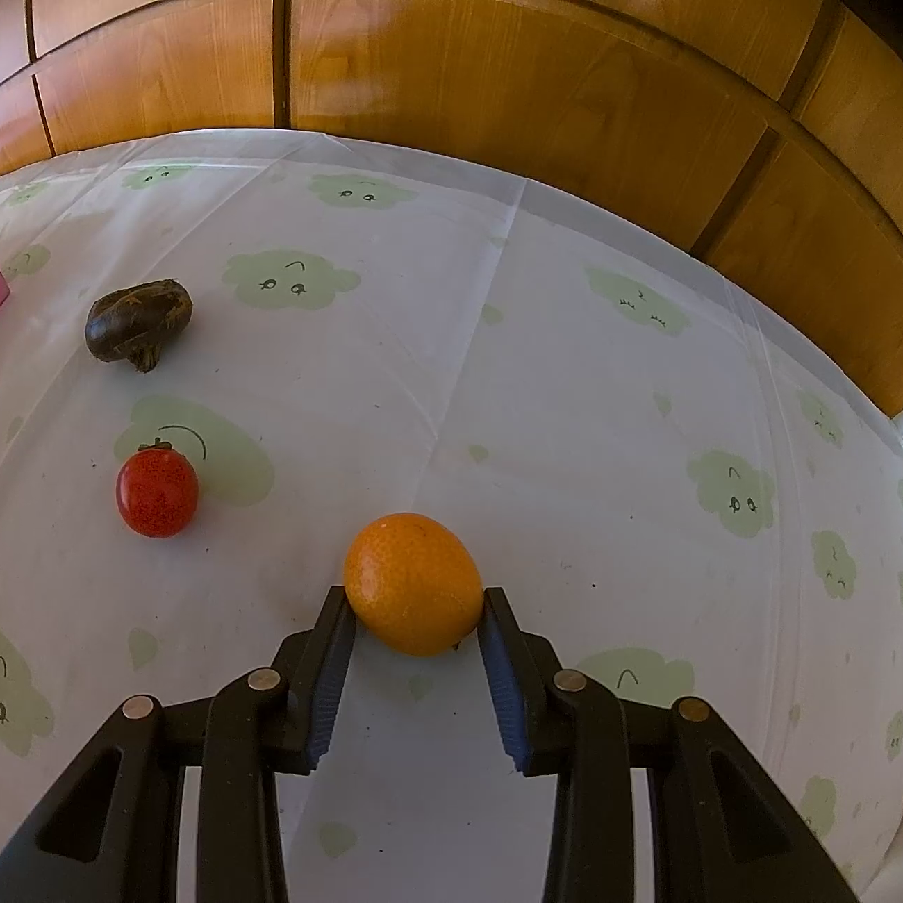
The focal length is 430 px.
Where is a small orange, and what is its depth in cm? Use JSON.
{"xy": [414, 582], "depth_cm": 10.6}
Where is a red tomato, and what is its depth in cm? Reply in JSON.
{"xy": [157, 491], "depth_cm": 11.0}
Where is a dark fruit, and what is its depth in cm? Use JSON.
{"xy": [137, 328], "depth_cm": 12.5}
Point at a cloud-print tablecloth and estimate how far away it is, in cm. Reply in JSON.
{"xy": [492, 390], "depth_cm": 16.3}
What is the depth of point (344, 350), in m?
0.162
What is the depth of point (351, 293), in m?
0.175
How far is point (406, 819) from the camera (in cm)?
9.8
